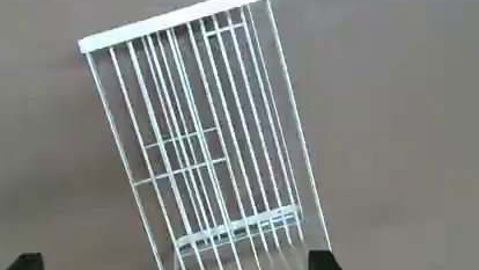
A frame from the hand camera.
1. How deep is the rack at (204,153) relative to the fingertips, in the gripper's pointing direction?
43 cm
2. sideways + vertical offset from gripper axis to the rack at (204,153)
right: 1 cm, down: 7 cm
